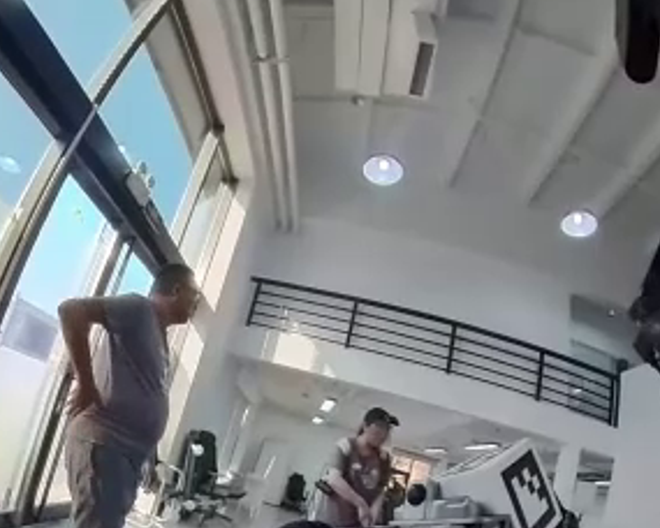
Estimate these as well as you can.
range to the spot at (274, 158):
4.68 m
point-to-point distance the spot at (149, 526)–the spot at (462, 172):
6.51 m
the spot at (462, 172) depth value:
6.03 m
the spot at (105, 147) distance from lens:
1.98 m
